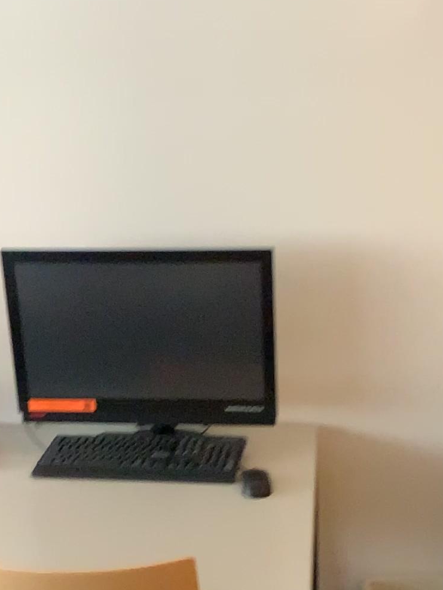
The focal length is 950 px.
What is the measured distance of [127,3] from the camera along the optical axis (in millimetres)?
2119

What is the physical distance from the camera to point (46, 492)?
194 centimetres

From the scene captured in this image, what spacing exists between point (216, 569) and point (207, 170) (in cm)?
95

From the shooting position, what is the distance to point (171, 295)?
202cm

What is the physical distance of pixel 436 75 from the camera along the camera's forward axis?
2.09 metres

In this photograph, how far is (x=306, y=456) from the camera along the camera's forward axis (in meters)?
2.02

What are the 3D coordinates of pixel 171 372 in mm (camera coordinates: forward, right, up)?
(2063, -107, -166)

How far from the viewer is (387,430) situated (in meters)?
2.30

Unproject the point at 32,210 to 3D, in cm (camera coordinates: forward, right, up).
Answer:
(226, -44, 19)

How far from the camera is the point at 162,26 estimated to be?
2.12 metres

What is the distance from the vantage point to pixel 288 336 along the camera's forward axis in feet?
7.43

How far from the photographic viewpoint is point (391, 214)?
2.17m

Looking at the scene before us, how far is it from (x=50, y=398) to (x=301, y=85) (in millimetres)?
884

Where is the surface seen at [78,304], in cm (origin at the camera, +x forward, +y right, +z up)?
(206, -31, -2)
